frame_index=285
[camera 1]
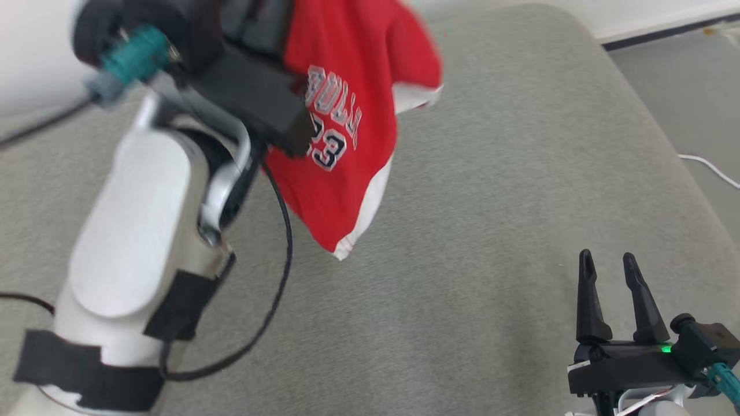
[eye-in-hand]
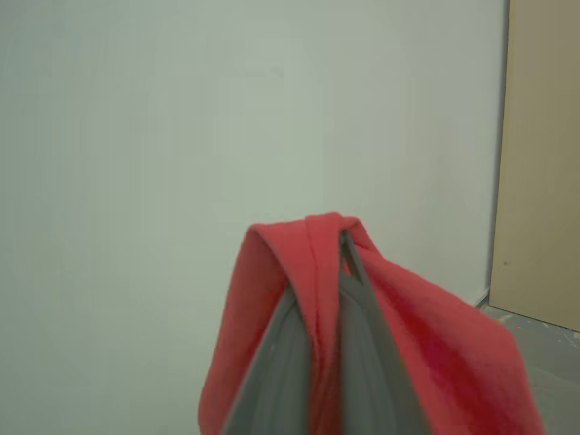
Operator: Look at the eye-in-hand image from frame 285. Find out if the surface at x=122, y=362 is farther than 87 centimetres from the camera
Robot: no
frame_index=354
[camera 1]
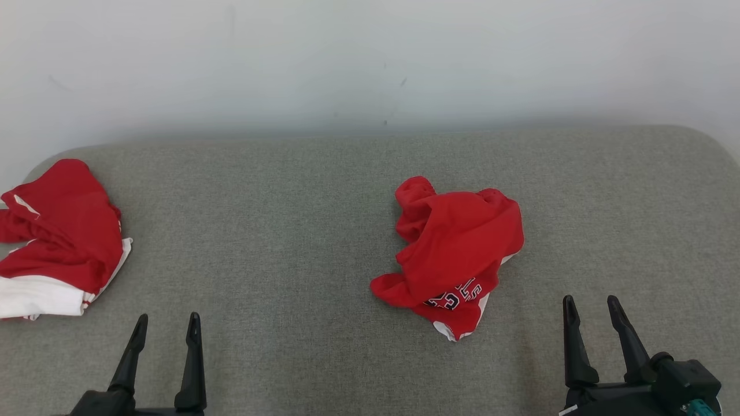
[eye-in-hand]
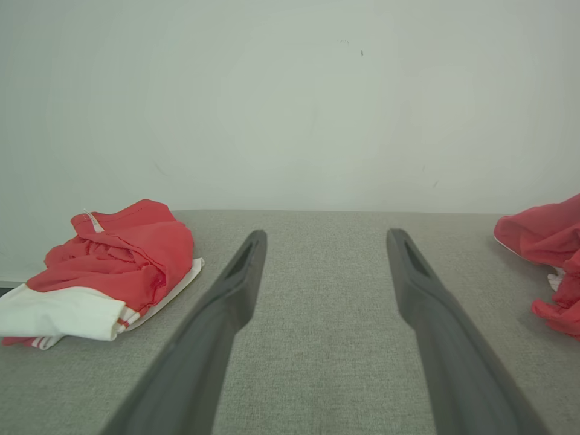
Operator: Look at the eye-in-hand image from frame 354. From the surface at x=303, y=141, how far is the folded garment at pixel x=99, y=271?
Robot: approx. 42.1 centimetres
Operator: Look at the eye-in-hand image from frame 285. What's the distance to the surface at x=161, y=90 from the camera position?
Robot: approx. 36.6 centimetres
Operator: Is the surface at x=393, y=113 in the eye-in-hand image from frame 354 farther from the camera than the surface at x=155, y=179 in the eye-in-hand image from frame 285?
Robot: yes
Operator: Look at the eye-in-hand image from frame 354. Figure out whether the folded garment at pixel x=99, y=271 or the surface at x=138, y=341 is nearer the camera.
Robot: the surface at x=138, y=341
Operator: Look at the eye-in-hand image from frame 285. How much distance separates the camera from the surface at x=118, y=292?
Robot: approx. 36.8 centimetres
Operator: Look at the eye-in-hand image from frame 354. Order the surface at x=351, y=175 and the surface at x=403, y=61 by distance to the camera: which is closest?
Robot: the surface at x=403, y=61
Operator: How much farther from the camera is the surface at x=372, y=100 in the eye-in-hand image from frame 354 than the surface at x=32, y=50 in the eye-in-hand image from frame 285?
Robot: 26.3 centimetres
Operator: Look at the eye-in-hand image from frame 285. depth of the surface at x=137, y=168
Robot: approx. 36.3 centimetres
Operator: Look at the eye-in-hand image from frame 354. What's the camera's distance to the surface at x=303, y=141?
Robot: approx. 60.3 centimetres
